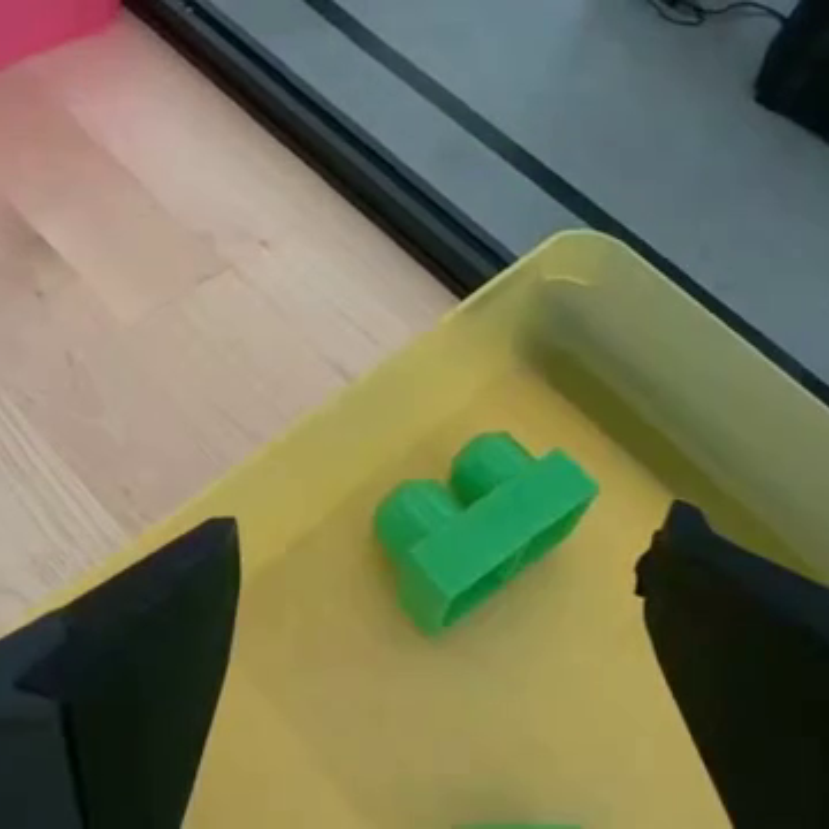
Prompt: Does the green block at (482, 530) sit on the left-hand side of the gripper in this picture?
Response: No

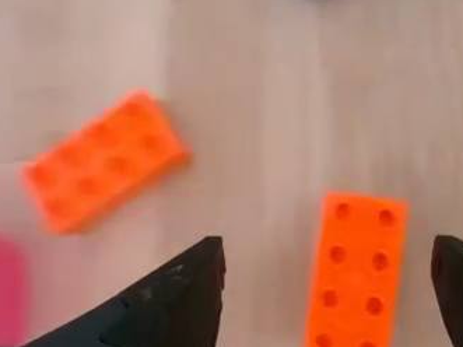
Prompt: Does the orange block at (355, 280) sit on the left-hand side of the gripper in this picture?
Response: No

